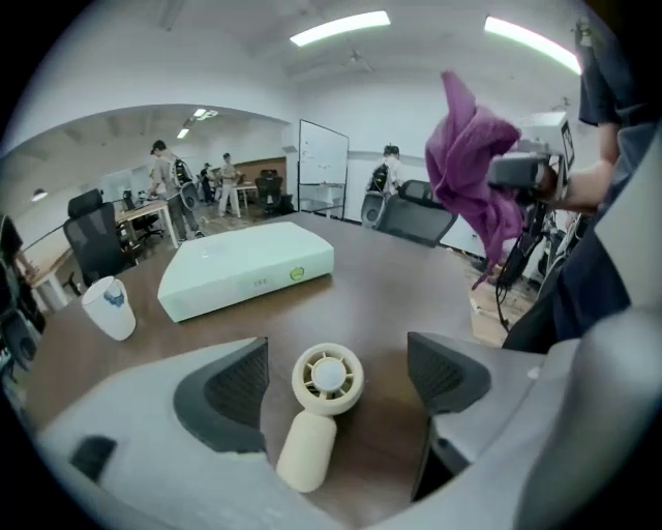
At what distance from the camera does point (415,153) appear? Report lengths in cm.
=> About 216.9 cm.
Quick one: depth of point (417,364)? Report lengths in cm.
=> About 7.0 cm.
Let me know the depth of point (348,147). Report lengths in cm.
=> About 262.9 cm.
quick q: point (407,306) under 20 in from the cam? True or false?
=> True.
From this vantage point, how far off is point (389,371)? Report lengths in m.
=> About 0.175 m.
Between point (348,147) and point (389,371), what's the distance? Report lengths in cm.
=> About 340.6 cm.
